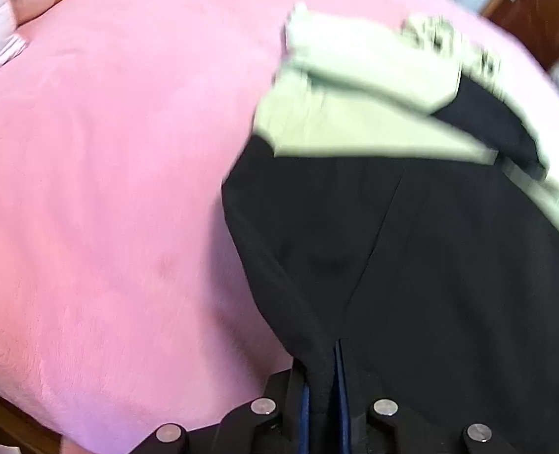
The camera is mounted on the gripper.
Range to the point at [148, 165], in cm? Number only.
22.1
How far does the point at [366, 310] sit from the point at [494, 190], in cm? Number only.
22.8
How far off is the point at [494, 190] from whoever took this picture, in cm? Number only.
27.9
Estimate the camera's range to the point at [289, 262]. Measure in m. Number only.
0.190
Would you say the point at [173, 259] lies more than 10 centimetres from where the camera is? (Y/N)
Y
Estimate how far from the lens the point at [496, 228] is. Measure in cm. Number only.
24.9
